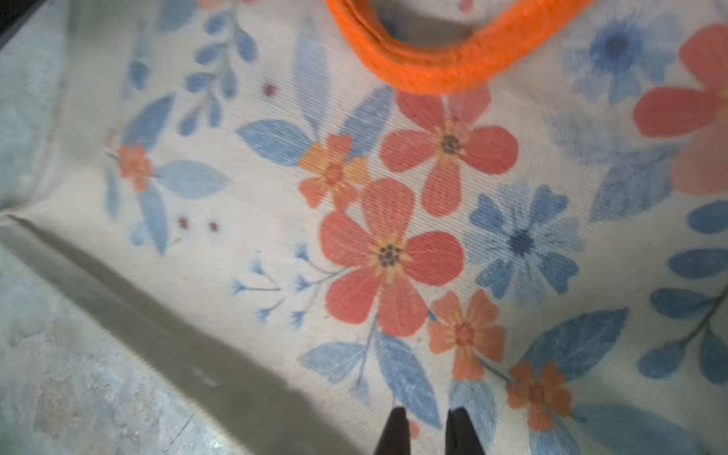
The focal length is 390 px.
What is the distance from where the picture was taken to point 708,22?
84 mm

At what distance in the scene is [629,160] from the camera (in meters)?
0.096

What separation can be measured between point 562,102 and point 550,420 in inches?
3.56

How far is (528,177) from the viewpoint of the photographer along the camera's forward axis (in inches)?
4.32

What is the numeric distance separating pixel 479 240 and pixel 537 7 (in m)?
0.064

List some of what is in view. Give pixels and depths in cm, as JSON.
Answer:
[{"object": "flowers", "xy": [391, 259], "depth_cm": 13.6}]

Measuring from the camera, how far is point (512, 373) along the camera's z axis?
0.120m

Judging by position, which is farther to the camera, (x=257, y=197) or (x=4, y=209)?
(x=4, y=209)

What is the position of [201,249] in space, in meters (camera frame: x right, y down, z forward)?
(-0.071, 0.009, 0.186)

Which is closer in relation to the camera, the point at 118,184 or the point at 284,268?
the point at 284,268

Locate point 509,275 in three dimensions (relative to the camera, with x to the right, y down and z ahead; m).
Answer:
(0.046, 0.014, 0.116)

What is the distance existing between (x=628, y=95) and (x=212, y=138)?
156mm

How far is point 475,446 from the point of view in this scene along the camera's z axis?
3.04 inches

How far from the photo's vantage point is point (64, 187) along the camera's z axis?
0.258 m

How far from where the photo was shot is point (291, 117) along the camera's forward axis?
152 millimetres

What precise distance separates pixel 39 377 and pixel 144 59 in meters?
0.228

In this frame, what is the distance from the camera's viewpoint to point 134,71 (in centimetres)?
19.9

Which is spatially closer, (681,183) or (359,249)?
(681,183)
